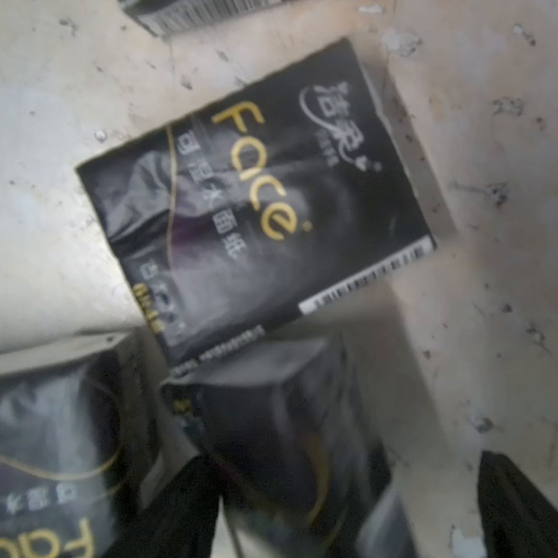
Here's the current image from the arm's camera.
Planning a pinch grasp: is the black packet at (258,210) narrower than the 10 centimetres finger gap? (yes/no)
yes
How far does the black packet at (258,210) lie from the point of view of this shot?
7.7 centimetres
